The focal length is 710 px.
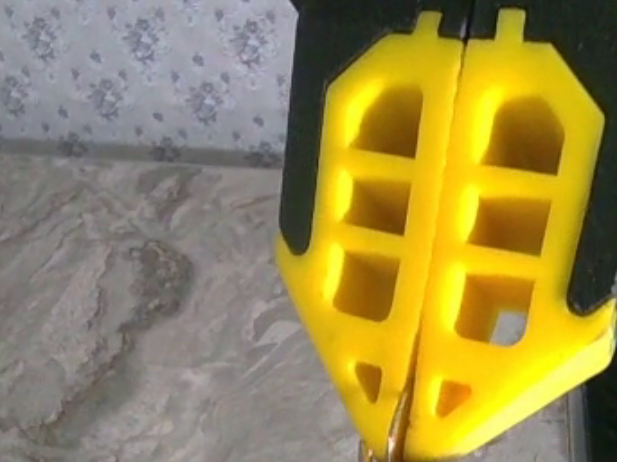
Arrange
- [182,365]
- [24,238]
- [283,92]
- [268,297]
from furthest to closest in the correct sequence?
[283,92], [24,238], [268,297], [182,365]

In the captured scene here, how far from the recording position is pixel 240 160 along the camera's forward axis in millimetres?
808

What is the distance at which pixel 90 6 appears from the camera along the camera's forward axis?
756 millimetres

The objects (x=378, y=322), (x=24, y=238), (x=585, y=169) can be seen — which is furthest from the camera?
(x=24, y=238)

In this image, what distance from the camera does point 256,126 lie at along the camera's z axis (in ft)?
2.580

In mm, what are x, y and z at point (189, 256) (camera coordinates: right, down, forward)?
(-99, 22, 598)

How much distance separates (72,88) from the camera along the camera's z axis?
816 mm

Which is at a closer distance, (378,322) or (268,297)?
(378,322)

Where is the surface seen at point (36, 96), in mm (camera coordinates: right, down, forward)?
(-305, -150, 832)

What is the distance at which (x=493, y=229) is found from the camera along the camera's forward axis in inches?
3.95

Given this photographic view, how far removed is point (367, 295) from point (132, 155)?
2.525 feet

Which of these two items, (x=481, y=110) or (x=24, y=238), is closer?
(x=481, y=110)

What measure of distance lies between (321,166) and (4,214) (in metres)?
0.638

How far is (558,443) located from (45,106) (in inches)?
26.67

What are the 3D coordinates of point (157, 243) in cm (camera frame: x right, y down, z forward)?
(-12.9, 1.2, 61.8)

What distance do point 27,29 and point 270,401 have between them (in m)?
0.538

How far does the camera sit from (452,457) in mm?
99

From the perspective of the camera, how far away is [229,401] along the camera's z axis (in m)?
0.457

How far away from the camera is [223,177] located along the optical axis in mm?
708

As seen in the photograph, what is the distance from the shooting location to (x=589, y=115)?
88 millimetres

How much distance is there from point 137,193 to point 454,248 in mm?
625

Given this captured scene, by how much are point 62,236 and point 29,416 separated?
21.5 cm
